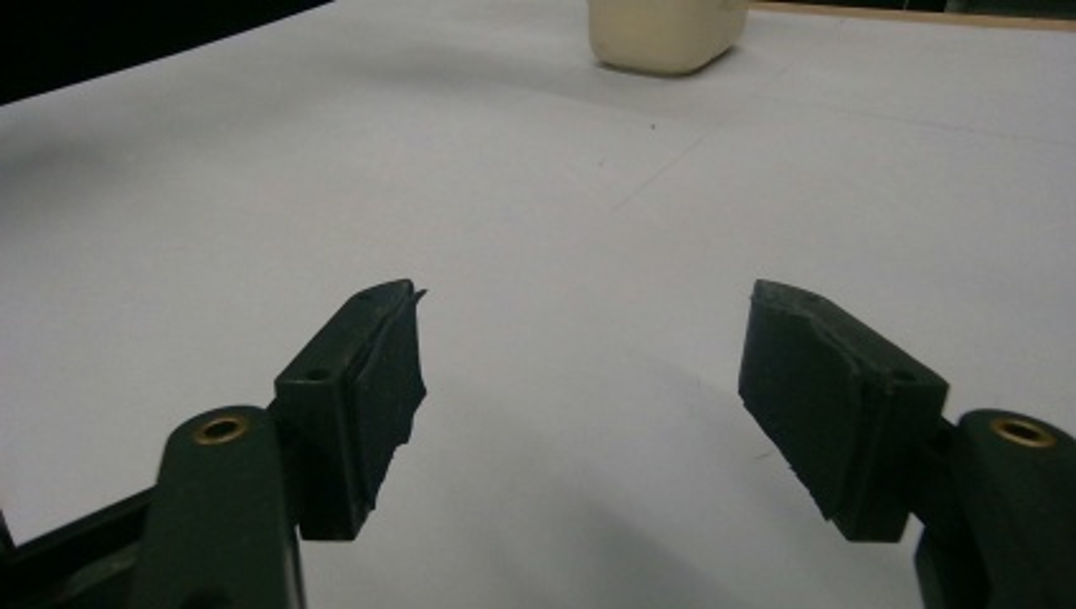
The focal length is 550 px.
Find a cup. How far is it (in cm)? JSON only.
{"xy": [666, 31], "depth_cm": 30.7}
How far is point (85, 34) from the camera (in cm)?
52.1
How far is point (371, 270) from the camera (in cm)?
21.6
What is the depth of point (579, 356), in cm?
16.9
